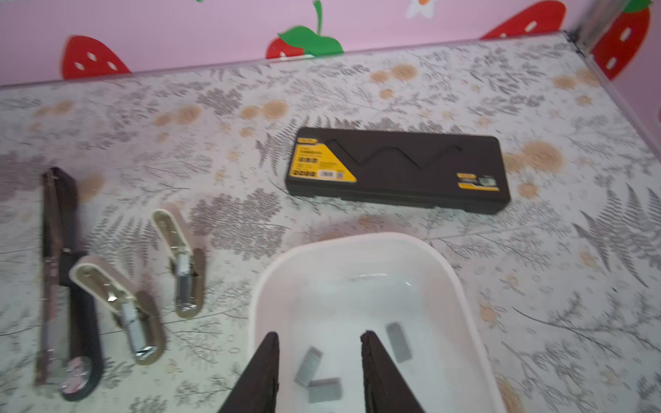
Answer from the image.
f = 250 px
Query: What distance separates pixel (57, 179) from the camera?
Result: 31.9 cm.
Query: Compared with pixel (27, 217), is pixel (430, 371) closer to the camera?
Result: Yes.
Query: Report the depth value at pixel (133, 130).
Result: 39.1 cm.
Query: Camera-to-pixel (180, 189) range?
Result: 33.1 cm.
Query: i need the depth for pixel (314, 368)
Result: 22.2 cm.
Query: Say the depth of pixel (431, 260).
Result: 20.4 cm.
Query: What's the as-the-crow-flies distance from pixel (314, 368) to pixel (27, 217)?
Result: 44.1 cm.
